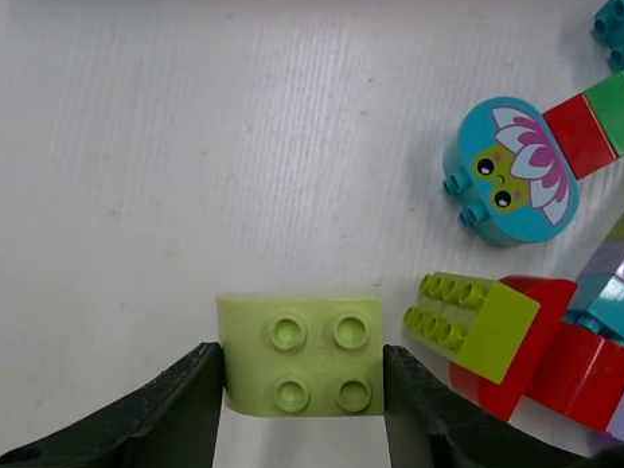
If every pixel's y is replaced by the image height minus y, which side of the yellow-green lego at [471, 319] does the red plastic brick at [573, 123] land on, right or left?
right

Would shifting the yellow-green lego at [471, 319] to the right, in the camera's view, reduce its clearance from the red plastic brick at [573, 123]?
yes

